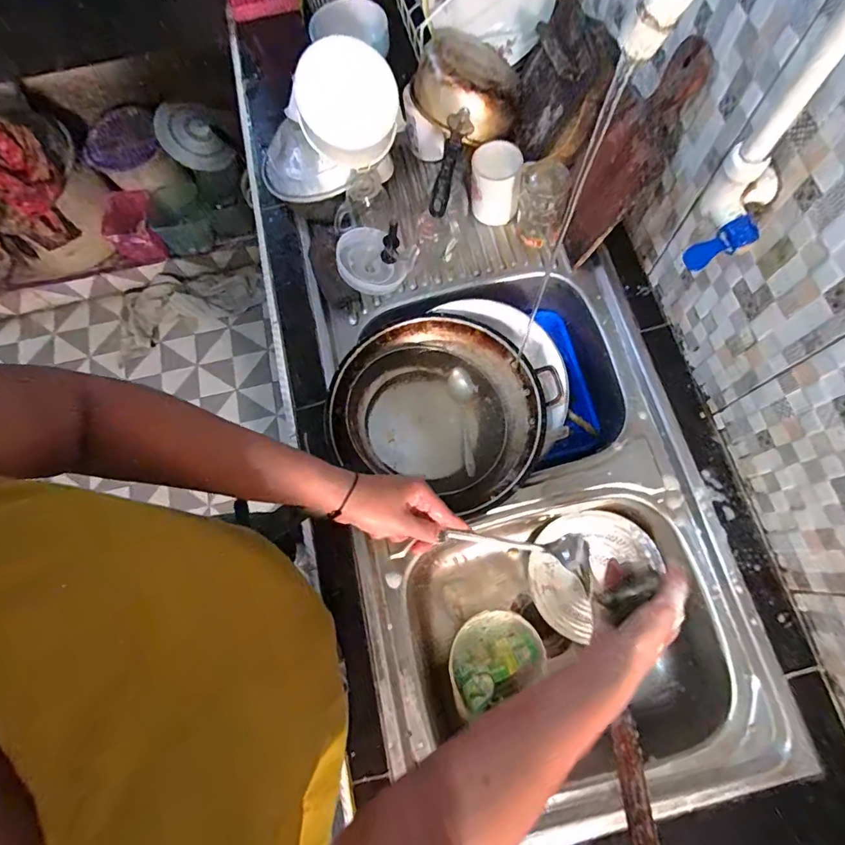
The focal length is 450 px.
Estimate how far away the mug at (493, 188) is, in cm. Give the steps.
Endpoints: (502, 139), (486, 226)
Actual size ~ 14.4 cm
Size in pixels = sqrt((502 - 486)**2 + (226 - 139)**2) = 88 px
Distance = focal length * actual size / size in pixels = 450 * 14.4 / 88 = 73.6 cm
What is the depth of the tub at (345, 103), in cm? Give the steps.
Endpoints: (349, 36), (350, 170)
Actual size ~ 20.5 cm
Size in pixels = sqrt((350 - 349)**2 + (170 - 36)**2) = 134 px
Distance = focal length * actual size / size in pixels = 450 * 20.5 / 134 = 68.8 cm
